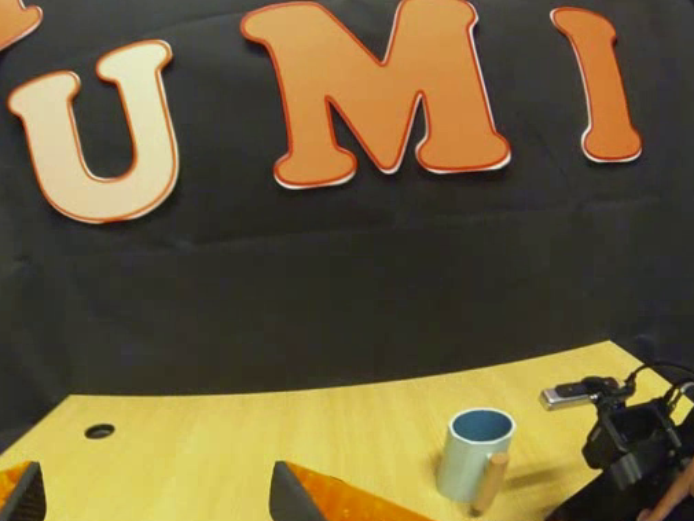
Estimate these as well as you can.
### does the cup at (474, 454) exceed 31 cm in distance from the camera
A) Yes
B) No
A

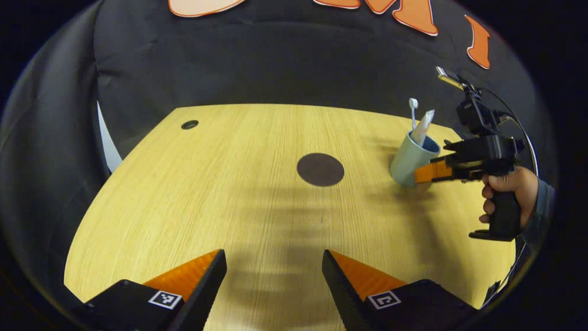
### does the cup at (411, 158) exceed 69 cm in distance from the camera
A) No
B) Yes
A

